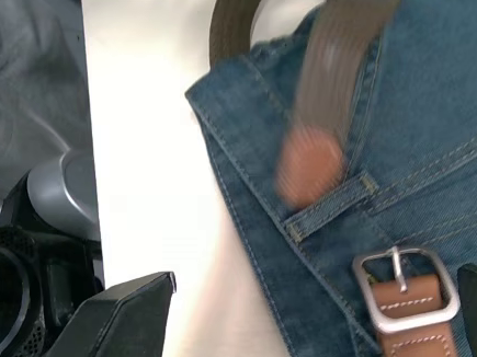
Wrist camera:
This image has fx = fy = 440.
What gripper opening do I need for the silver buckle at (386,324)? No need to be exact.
4 cm
